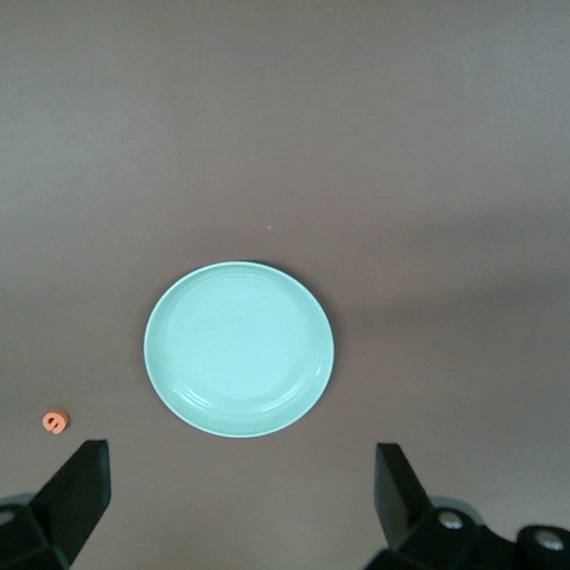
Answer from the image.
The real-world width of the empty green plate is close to 19.8 centimetres.
